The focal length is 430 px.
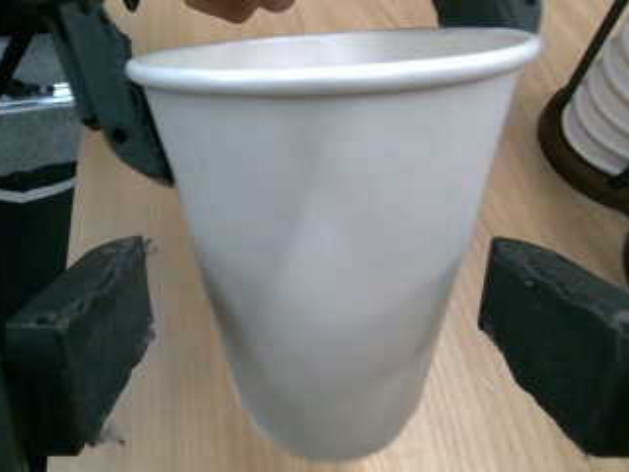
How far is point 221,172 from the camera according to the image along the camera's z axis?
8.4 cm

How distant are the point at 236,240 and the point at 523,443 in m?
0.181

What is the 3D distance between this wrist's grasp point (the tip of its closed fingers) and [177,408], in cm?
13.0

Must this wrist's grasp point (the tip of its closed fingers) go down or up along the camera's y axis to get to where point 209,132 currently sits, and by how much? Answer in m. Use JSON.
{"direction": "up", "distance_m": 0.026}

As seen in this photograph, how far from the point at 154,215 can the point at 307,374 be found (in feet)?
0.581

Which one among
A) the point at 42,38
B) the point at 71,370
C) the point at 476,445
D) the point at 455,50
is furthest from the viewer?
the point at 42,38

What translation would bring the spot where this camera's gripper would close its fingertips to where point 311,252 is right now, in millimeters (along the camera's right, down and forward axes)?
(0, -3, -24)

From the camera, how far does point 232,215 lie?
89 mm

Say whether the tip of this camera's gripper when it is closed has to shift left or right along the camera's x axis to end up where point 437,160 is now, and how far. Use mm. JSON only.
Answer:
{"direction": "right", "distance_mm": 23}

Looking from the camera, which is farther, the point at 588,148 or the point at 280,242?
the point at 588,148

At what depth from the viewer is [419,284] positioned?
0.328ft

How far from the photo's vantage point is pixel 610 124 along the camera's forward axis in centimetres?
25.2

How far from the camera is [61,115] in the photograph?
1143 mm

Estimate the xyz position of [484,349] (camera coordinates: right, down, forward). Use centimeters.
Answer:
(8.5, 5.7, 22.1)

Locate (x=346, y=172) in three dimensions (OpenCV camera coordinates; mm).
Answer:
(6, -12, 79)

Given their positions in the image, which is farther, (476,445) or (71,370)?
(476,445)

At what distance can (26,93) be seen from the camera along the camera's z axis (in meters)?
1.160

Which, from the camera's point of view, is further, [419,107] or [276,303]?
[276,303]

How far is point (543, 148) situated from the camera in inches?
11.36

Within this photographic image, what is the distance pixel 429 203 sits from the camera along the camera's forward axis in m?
0.088

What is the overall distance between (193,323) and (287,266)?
0.477 feet

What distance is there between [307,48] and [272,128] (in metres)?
0.084

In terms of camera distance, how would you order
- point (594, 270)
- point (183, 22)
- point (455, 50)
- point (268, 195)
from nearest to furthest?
point (268, 195)
point (455, 50)
point (594, 270)
point (183, 22)

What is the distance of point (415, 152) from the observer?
79mm

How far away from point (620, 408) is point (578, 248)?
214mm

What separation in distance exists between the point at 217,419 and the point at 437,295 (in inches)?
5.39

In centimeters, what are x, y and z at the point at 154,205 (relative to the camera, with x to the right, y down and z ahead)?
(-9.8, -1.9, 25.5)
